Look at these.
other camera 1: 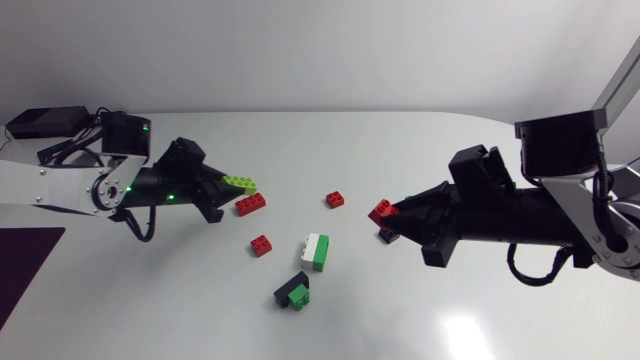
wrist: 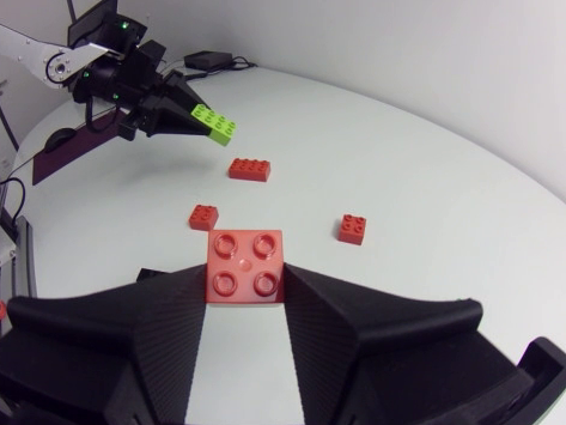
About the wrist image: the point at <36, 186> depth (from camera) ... 47.6 centimetres
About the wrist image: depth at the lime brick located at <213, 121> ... 33.0 centimetres
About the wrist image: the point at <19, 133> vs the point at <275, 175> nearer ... the point at <275, 175>
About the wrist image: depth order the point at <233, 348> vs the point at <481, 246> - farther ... the point at <481, 246>
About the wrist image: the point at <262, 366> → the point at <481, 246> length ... 33.9 centimetres
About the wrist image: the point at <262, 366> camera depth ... 23.8 centimetres
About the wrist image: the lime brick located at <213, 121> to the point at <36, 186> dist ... 55.2 centimetres
